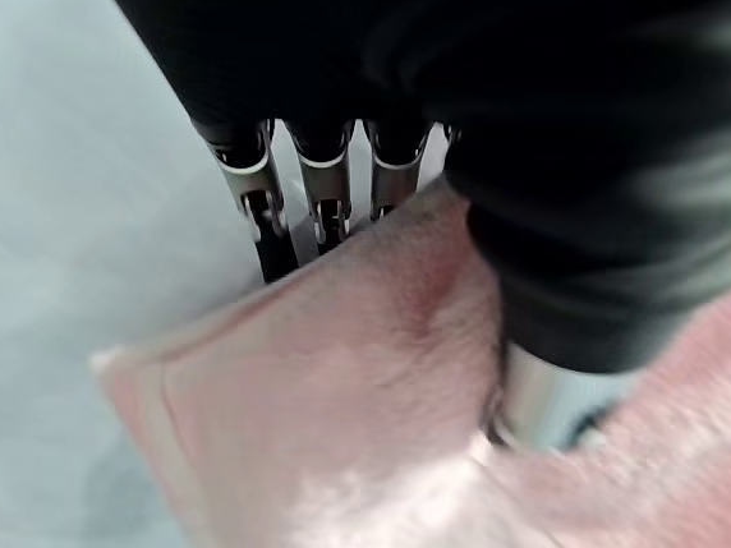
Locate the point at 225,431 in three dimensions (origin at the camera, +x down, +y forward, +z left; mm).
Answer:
(46, 115, 41)

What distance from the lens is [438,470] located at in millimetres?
108

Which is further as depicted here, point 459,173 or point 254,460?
point 254,460

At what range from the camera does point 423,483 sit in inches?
4.30

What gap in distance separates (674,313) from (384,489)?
8.6cm

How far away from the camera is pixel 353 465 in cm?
10.7

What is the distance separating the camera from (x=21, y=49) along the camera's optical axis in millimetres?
150

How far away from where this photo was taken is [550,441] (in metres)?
0.083

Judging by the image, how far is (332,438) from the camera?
0.353ft

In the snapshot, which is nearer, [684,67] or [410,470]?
[684,67]

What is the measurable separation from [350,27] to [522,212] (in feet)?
0.102

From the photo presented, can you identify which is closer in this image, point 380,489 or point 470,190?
point 470,190

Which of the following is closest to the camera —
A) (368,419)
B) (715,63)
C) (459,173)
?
(715,63)

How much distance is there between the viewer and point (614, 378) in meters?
0.066

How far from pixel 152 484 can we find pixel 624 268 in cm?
19.5

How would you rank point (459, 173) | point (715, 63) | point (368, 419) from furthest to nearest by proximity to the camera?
1. point (368, 419)
2. point (459, 173)
3. point (715, 63)

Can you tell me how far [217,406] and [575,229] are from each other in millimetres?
106

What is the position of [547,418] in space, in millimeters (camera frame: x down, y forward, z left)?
(29, 77, -36)

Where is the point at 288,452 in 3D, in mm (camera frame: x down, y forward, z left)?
(50, 110, 22)

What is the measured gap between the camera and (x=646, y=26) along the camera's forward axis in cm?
3.5

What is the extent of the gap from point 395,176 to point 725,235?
0.064m

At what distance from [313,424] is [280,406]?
0.43 inches

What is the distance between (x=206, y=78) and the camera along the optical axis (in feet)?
0.210
